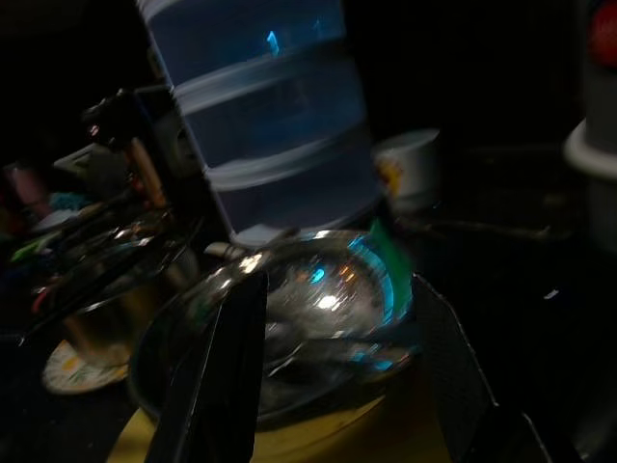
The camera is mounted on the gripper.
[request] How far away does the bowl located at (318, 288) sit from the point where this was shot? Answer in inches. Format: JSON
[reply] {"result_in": 10.0}
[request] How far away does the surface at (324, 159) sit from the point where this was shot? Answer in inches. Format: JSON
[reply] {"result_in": 17.9}
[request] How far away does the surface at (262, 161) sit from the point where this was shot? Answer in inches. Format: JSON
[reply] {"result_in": 17.5}
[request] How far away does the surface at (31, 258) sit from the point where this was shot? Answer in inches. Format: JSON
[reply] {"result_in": 36.0}
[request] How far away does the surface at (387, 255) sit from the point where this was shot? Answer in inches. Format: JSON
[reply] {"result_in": 9.5}
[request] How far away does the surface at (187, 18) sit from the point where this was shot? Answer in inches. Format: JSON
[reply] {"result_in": 16.8}
